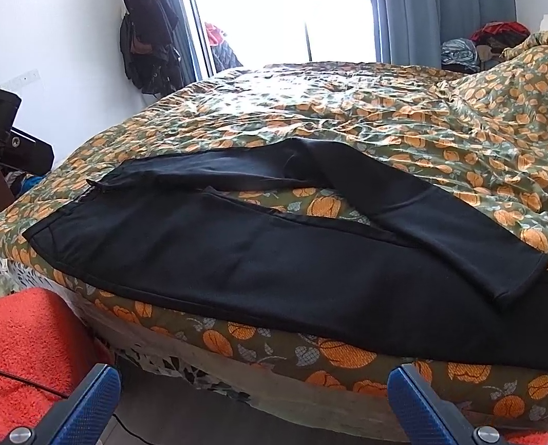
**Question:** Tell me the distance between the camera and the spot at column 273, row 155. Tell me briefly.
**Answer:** That's 622 millimeters.

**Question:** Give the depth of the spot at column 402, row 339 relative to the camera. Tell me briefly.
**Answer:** Around 265 millimeters.

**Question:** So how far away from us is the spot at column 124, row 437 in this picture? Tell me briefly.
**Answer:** I'd estimate 651 millimeters.

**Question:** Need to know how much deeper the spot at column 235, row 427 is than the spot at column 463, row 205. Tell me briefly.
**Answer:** It's 253 millimeters deeper.

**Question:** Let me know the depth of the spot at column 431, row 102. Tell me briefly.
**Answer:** Roughly 930 millimeters from the viewpoint.

